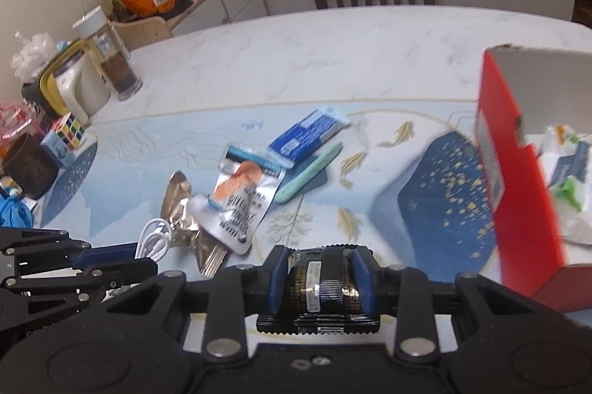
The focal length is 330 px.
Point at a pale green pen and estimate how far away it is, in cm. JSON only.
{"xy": [301, 180], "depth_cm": 33.6}
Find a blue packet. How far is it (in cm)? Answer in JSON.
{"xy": [315, 128], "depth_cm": 37.0}
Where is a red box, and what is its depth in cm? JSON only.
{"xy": [512, 122], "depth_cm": 20.8}
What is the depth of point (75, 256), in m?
0.183
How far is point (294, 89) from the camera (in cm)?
45.3
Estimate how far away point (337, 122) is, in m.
0.372
